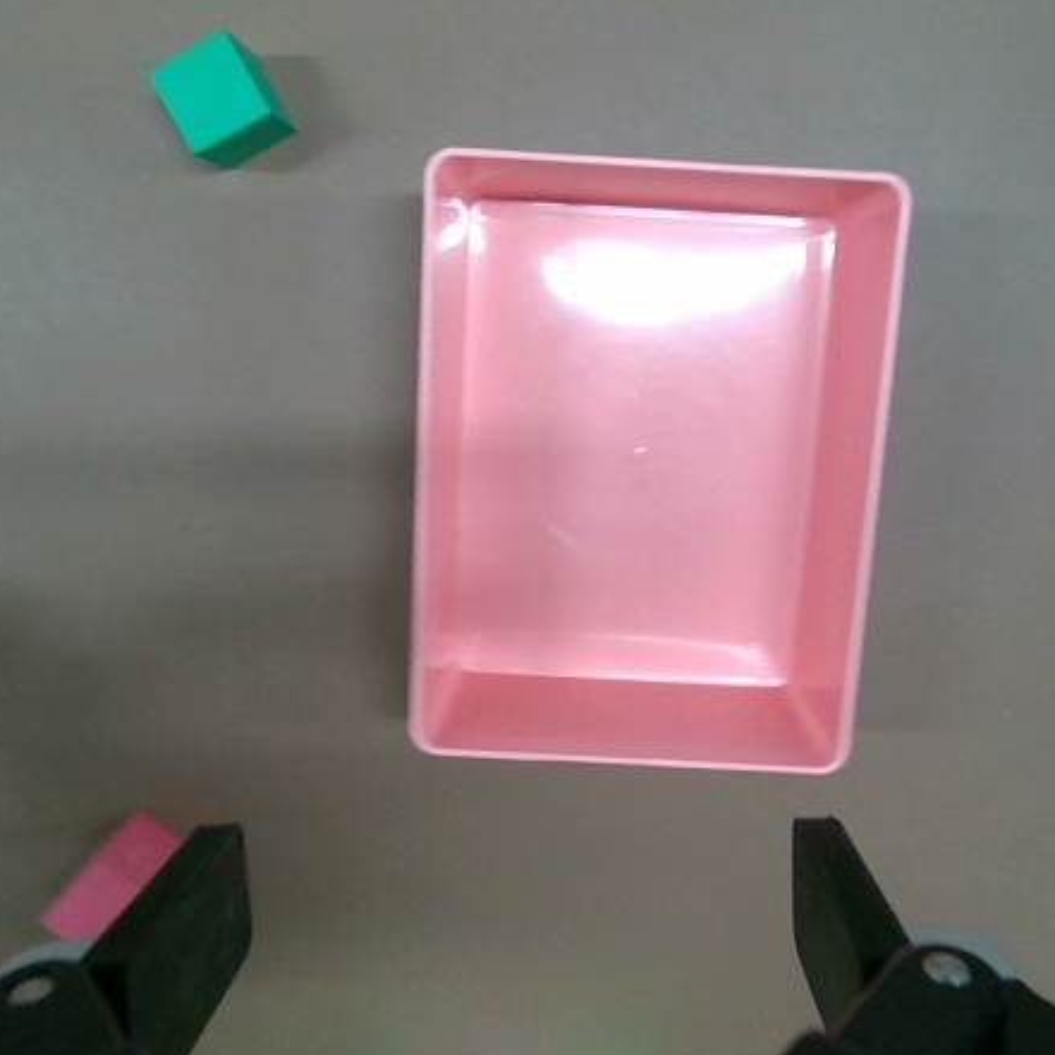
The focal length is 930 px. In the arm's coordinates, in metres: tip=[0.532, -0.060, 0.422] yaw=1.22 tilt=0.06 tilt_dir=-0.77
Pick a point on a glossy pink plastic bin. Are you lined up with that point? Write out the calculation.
Glossy pink plastic bin: pixel (659, 338)
Going straight down, the gripper lands at: (574, 476)
Offset right in the picture ≈ 0.052 m
Offset up in the picture ≈ 0.085 m
Picture right, in the arm's axes = (cos(yaw), sin(yaw)) = (cos(1.22), sin(1.22)) = (0.344, 0.939)
Picture up, in the arm's axes = (-sin(yaw), cos(yaw)) = (-0.939, 0.344)
Move = offset right * picture right + offset up * picture up = 0.052 * (0.344, 0.939) + 0.085 * (-0.939, 0.344) = (-0.062, 0.078) m
Target = tip + move = (0.532, -0.060) + (-0.062, 0.078) = (0.470, 0.018) m
Distance to move = sqrt((-0.062)^2 + 0.078^2) = 0.100 m
Lined up (within 0.02 m)? 0.100 >= 0.02, so no
